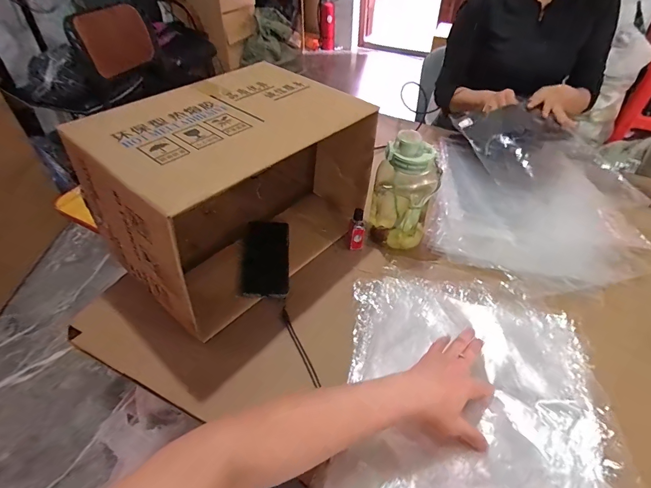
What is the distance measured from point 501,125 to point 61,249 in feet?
5.791

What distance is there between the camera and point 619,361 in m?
0.567

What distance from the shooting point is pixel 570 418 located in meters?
0.478

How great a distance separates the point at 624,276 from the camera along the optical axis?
678 millimetres

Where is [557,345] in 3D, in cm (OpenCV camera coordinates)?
(34.8, 15.2, 56.8)

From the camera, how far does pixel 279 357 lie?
56.5 centimetres

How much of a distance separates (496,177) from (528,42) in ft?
1.475

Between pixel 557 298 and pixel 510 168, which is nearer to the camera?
pixel 557 298

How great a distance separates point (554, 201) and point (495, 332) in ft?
1.396

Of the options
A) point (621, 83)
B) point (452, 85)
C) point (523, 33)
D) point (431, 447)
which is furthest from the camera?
point (621, 83)

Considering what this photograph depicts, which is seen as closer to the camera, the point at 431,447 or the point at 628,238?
the point at 431,447

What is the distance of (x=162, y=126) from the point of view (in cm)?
53.3

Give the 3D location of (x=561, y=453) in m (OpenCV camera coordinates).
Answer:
(0.288, 0.256, 0.461)

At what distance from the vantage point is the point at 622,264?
27.62 inches

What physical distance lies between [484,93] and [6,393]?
1713 mm

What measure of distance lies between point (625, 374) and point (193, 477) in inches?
23.70

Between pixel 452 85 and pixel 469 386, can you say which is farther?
pixel 452 85

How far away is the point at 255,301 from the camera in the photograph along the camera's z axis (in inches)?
24.07

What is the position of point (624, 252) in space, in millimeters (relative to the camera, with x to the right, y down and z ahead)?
(572, 17, 725)

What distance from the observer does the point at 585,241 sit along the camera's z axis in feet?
2.417

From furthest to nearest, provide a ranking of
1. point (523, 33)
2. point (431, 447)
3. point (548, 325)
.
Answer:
point (523, 33), point (548, 325), point (431, 447)

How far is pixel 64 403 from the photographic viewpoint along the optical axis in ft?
3.993

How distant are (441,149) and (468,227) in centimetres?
30.7
